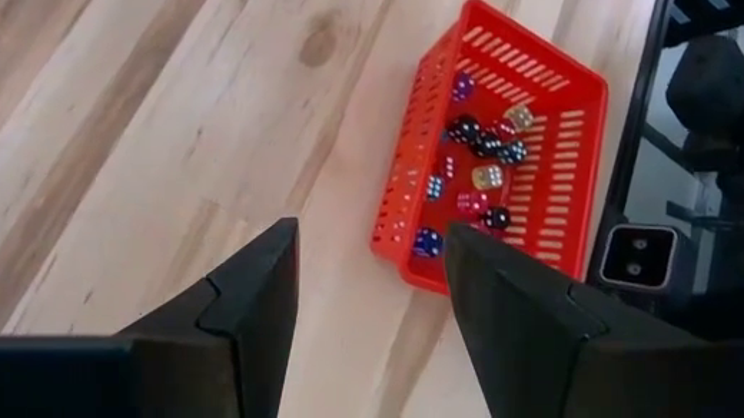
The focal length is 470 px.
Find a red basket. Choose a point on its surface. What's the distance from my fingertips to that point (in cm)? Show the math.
Where the fingertips would meet: pixel (370, 244), depth ~ 11.0 cm
Red basket: pixel (581, 118), depth ~ 28.4 cm
Ahead = object depth - fingertip depth = 28.4 - 11.0 = 17.4 cm
Right of the fingertips ~ 14.6 cm
Down from the fingertips ~ -4.7 cm
Straight-line distance = sqrt(ahead**2 + right**2 + down**2) = sqrt(17.4**2 + 14.6**2 + (-4.7)**2) = 23.2 cm
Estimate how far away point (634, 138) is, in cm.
37.7
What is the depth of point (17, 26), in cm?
21.0
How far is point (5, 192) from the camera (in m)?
0.201
